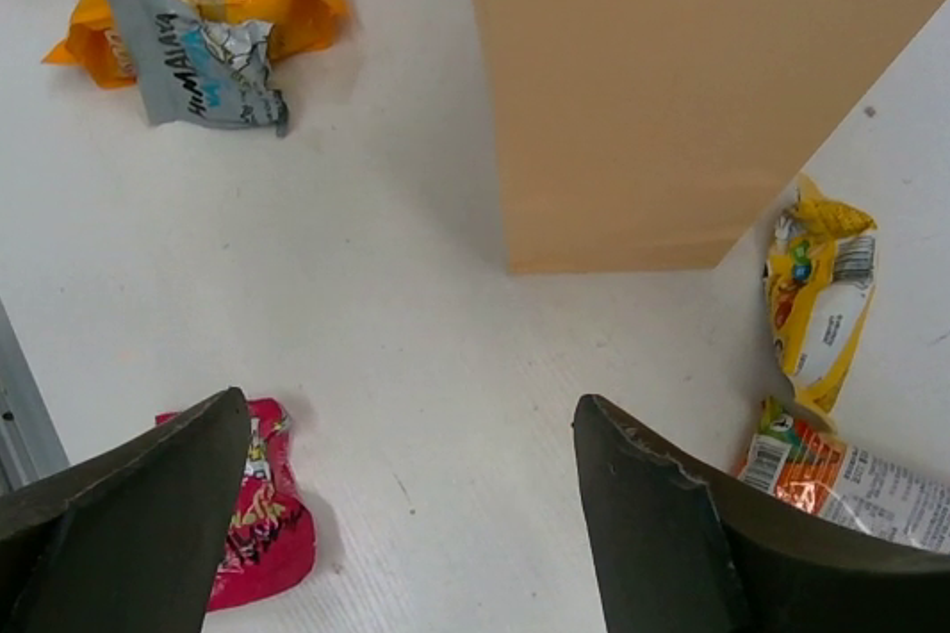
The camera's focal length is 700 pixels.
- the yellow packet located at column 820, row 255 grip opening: 0.051 metres
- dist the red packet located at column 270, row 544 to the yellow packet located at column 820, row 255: 0.311 metres
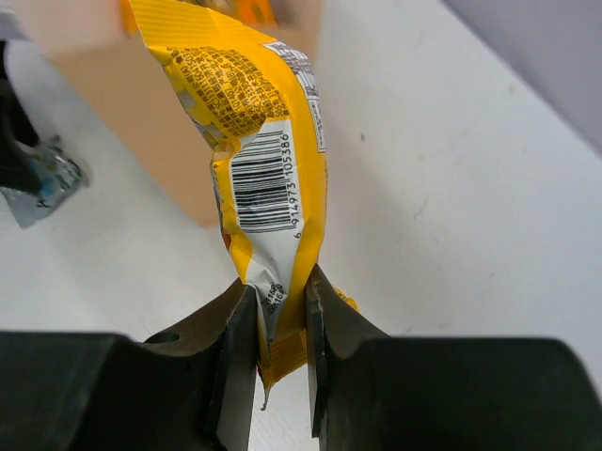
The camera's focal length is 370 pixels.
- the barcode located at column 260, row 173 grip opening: 0.017 metres
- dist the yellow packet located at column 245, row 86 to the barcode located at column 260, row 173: 0.025 metres
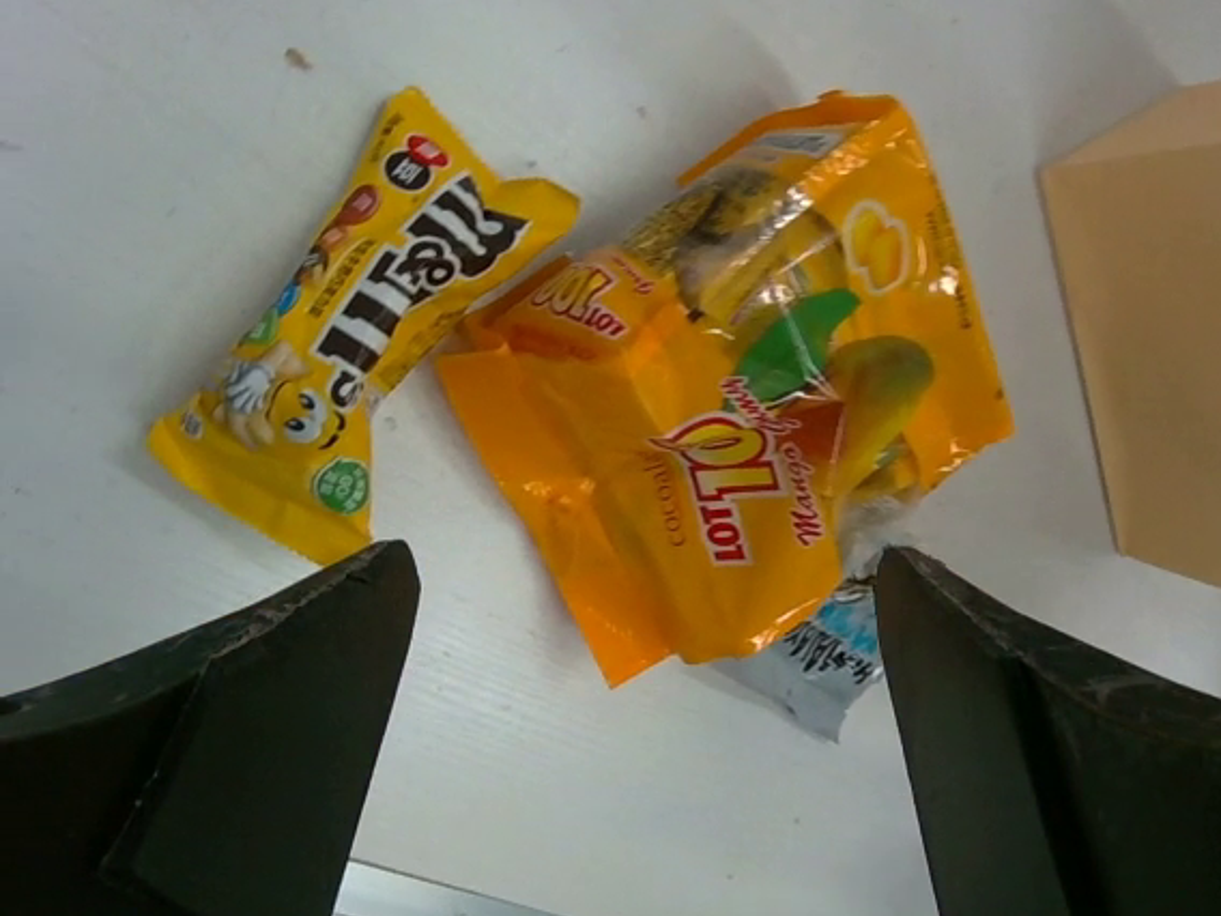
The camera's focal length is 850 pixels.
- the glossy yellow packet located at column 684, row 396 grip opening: 0.106 metres
